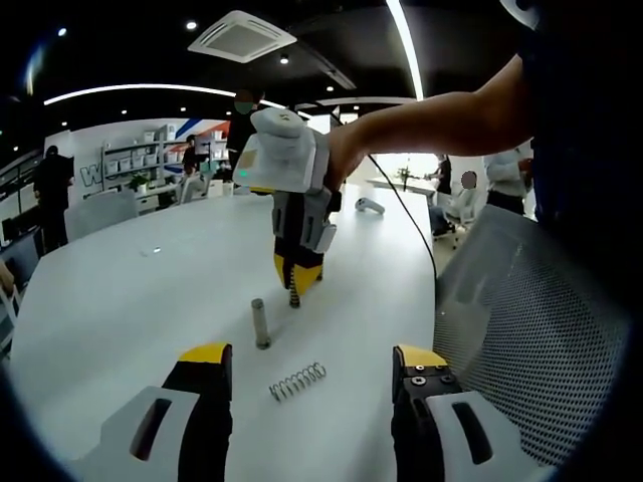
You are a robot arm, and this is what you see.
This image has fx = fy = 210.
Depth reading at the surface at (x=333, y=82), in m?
roughly 3.89 meters

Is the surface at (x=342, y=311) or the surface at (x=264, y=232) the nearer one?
the surface at (x=342, y=311)

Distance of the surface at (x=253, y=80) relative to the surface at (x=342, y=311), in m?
roughly 5.16 meters

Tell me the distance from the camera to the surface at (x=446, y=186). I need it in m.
roughly 3.18 meters

